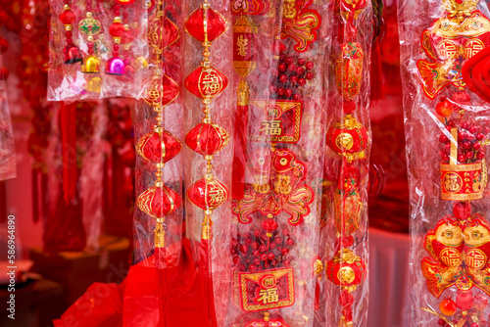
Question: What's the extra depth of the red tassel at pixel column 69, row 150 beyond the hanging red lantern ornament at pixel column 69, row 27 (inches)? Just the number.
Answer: 9.1

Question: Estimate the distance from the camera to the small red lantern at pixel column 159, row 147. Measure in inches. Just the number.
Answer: 38.8

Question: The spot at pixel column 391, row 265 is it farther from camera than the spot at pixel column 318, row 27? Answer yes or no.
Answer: yes

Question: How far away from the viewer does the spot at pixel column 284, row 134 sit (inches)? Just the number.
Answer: 43.0

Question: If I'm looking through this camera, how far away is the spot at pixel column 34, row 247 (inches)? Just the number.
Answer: 48.0

